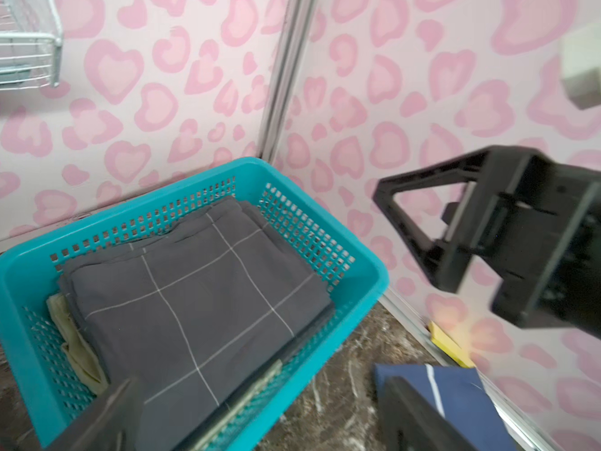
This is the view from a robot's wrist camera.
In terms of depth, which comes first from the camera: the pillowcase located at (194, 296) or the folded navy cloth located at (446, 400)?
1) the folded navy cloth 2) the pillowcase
2
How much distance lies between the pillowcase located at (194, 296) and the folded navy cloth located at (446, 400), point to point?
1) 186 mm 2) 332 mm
2
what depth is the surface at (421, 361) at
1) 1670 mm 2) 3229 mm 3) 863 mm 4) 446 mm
4
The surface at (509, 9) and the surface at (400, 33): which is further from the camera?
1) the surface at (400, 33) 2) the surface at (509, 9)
1
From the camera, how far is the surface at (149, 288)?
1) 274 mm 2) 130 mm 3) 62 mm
1
